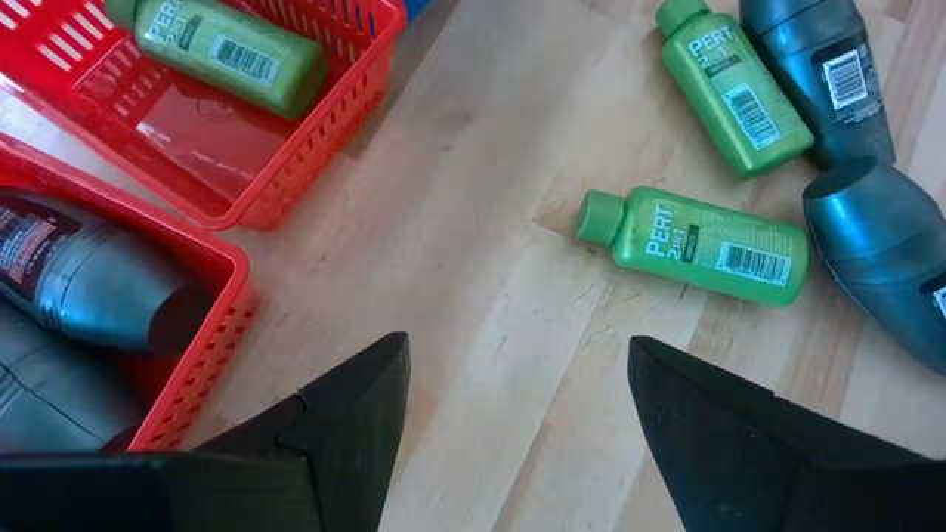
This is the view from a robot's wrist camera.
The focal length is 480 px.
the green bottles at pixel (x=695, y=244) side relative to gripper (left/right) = right
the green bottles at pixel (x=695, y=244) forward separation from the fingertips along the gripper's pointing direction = 4.0 inches
